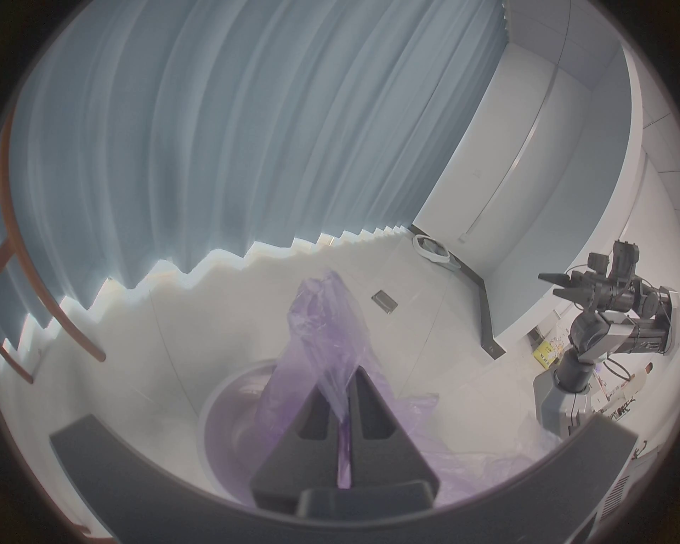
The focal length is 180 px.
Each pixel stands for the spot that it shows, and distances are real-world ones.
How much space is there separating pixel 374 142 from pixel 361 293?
0.754m

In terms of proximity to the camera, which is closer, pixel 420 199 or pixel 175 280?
pixel 175 280

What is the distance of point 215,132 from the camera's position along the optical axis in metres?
0.362

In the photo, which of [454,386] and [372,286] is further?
[372,286]

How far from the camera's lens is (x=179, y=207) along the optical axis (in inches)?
14.64

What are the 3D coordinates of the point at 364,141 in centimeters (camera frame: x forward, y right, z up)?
(75.4, 11.8, 62.5)

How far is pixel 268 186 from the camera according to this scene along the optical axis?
0.633m

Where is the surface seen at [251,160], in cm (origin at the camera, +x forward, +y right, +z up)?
(47.0, -26.5, 34.0)

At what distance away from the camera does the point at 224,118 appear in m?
0.355

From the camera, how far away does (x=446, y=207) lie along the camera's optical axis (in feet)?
5.905

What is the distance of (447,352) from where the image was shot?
77.8 centimetres

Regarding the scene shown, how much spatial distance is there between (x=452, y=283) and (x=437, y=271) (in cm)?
17.0

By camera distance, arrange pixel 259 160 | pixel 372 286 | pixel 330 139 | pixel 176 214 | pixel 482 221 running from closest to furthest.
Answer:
1. pixel 176 214
2. pixel 259 160
3. pixel 330 139
4. pixel 372 286
5. pixel 482 221

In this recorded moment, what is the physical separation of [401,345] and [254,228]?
76.5 cm

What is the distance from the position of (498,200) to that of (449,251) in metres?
0.781

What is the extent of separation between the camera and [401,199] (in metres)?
1.407

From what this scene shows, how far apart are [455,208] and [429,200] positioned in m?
0.302

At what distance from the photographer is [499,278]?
1396 millimetres

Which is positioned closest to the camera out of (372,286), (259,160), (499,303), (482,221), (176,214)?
(176,214)

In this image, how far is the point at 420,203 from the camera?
1.828m

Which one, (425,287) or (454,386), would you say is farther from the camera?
(425,287)

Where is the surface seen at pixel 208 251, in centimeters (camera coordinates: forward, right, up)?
(60.5, -49.6, 7.9)

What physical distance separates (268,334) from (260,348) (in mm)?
53
